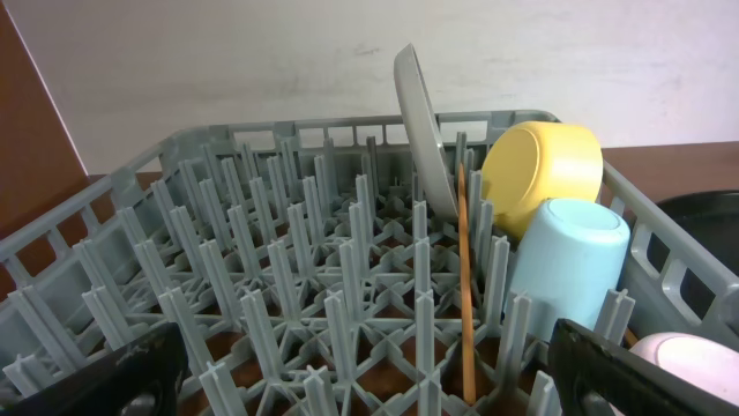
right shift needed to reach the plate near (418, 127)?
Yes.
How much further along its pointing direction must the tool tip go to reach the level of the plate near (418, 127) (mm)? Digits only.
225
